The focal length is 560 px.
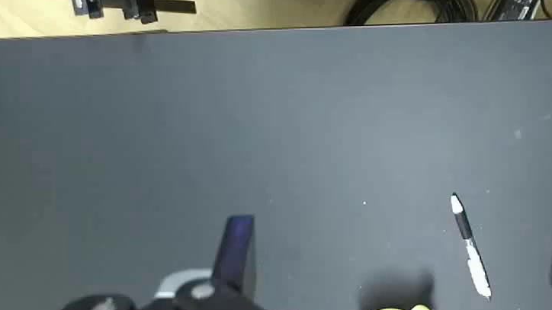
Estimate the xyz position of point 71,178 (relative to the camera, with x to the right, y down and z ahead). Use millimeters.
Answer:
(-286, 34, 798)

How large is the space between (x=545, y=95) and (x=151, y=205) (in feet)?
1.672

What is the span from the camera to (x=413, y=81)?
622mm

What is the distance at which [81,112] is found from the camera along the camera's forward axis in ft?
2.509

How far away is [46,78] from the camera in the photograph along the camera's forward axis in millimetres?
769

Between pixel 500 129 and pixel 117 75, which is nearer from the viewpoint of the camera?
pixel 500 129

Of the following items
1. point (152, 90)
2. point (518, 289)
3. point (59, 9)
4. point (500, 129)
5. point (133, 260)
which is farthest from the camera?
point (59, 9)

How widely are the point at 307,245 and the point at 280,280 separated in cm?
6.6

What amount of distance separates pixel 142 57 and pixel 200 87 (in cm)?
8.5

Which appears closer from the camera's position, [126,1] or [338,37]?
[338,37]

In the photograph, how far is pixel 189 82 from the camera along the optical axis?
2.317ft

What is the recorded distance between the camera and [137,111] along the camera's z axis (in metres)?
0.739

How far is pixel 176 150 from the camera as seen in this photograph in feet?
2.416

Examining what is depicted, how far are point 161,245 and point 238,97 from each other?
245 millimetres

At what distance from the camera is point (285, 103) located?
676mm

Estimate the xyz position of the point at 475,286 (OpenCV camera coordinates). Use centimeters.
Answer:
(24.1, 15.8, 66.0)

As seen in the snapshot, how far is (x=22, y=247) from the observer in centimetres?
86.0

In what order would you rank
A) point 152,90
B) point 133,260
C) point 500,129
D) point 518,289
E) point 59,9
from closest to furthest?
point 500,129, point 518,289, point 152,90, point 133,260, point 59,9

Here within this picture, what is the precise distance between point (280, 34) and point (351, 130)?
13.9 centimetres

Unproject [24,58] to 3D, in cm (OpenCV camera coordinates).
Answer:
(-33.6, -12.9, 77.2)

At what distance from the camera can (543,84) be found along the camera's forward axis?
58.0 cm

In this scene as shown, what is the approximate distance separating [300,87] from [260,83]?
0.051 meters

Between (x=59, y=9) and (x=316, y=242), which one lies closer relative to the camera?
(x=316, y=242)
